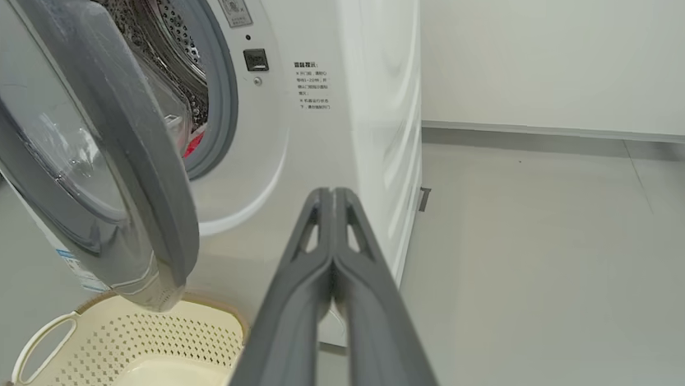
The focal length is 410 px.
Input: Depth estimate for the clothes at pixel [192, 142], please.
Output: Roughly 0.456 m from the viewpoint.
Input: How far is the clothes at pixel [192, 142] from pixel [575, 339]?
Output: It comes to 0.560 m.
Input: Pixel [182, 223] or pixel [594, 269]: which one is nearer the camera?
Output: Pixel [182, 223] is nearer.
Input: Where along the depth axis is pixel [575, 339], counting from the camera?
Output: About 0.579 m from the camera.
